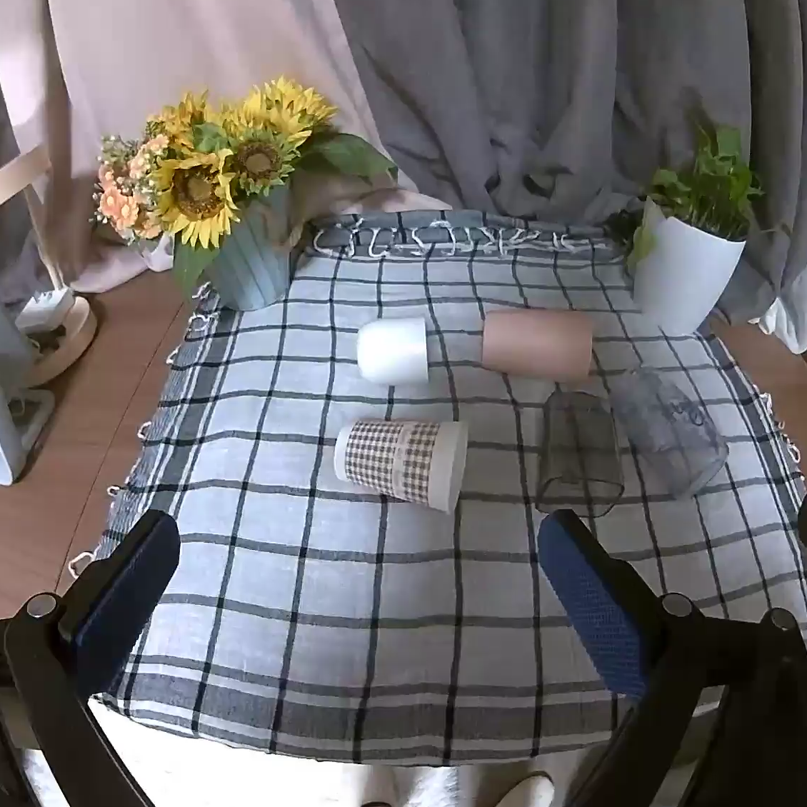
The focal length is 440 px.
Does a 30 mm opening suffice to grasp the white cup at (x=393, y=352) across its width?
no

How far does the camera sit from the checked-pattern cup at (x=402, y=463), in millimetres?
312 mm

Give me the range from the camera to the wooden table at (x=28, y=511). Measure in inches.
14.3 in

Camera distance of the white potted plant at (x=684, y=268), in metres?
0.392 m

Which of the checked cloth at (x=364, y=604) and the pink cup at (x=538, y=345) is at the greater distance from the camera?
the pink cup

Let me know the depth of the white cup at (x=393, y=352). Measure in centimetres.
39.6 cm

